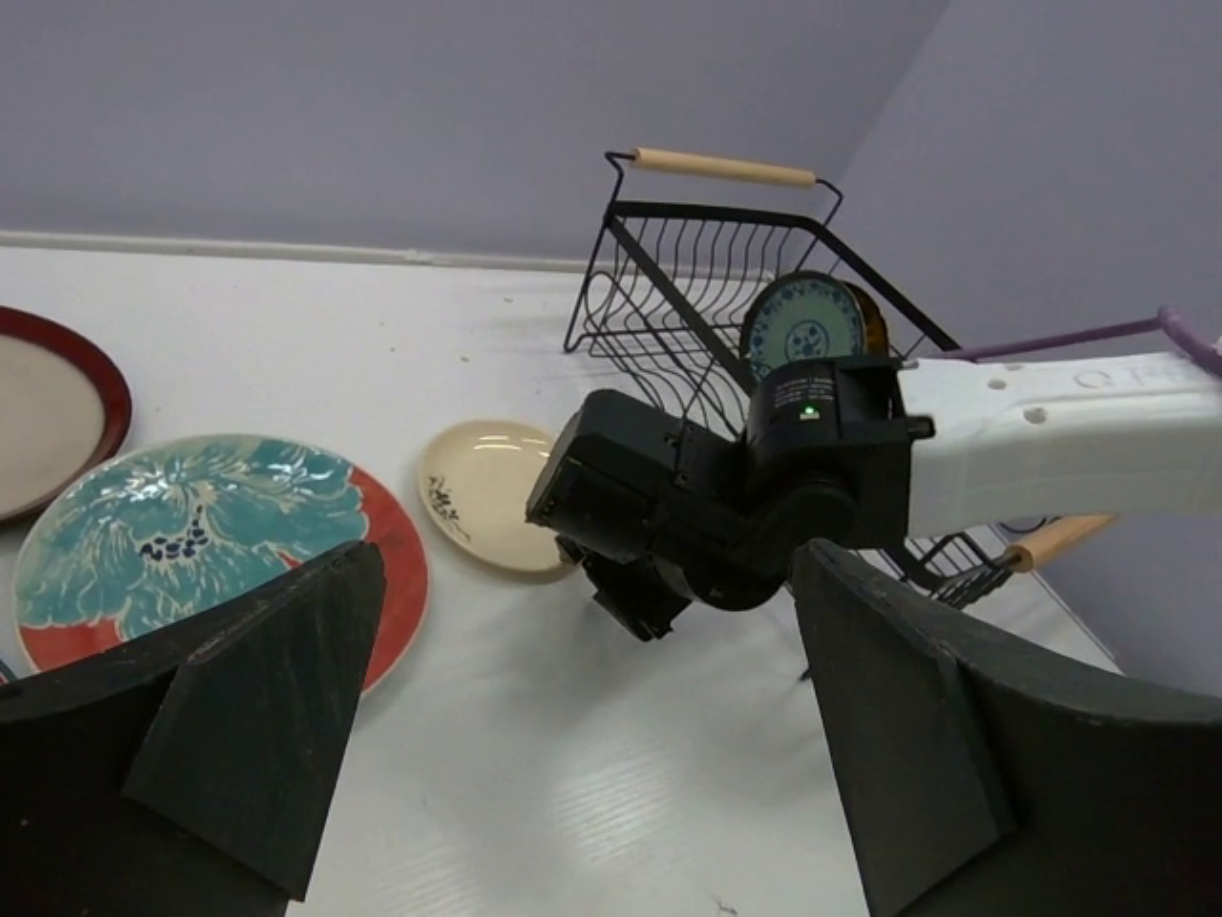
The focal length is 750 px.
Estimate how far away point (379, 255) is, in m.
0.733
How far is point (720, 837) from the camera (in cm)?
45.2
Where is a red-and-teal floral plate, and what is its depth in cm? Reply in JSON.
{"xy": [176, 526], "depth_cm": 44.6}
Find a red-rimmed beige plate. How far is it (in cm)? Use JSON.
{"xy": [65, 396], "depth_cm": 48.0}
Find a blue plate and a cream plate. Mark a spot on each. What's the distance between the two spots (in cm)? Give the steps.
Blue plate: at (804, 316), depth ≈ 77.9 cm
Cream plate: at (478, 476), depth ≈ 57.9 cm
Offset in the image plane ≈ 34.6 cm
Depth offset = 77.9 - 57.9 = 20.0 cm
Distance = sqrt(offset in the image plane^2 + depth offset^2) = sqrt(34.6^2 + 20.0^2) = 40.0 cm
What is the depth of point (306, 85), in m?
0.609
